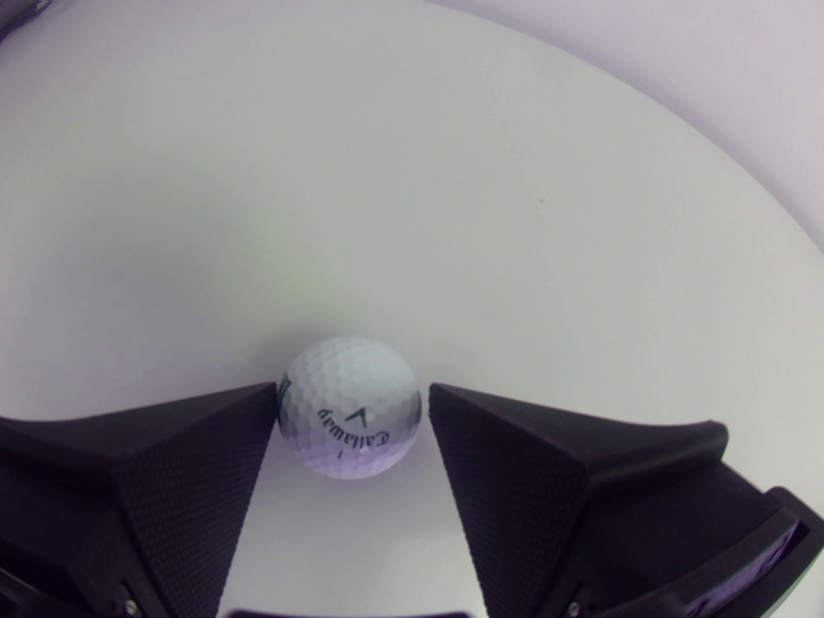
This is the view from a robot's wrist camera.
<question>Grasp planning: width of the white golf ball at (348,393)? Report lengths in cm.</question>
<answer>4.6cm, roughly.</answer>
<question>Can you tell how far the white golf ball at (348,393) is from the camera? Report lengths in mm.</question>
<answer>The camera is 115mm from the white golf ball at (348,393).</answer>
